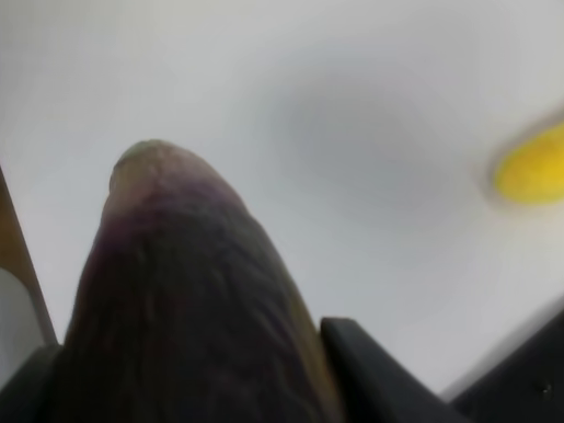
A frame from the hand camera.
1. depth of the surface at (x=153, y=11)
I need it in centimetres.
Seen from the camera, the surface at (x=153, y=11) lies at a depth of 43.4 cm.
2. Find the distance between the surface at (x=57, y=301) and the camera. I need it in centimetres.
Along the camera's viewing axis, the surface at (x=57, y=301) is 38.7 cm out.
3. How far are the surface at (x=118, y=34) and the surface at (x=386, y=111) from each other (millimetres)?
distance from the surface at (x=118, y=34) to the surface at (x=386, y=111) is roughly 178 mm
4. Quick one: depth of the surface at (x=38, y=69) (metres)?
In this image, the depth of the surface at (x=38, y=69) is roughly 0.435 m.
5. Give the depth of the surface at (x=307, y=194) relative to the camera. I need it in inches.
The camera is separated from the surface at (x=307, y=194) by 15.4 in.
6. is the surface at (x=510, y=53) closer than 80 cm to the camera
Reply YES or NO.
YES
